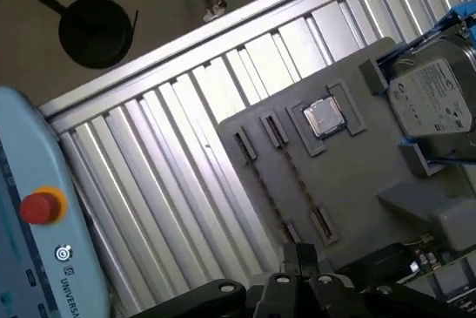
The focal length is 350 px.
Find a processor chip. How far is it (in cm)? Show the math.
Location: (324, 115)
Opposite edges: (316, 101), (332, 133)
Apparent span = √((332 - 316)² + (133 - 101)²) = 36 px
Real span ≈ 3.6 cm
Depth = focal length × real span / apparent span = 350 × 3.6 / 36 = 35.0 cm
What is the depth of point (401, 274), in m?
0.292
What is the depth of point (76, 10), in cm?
114.7
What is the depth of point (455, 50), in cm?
22.4
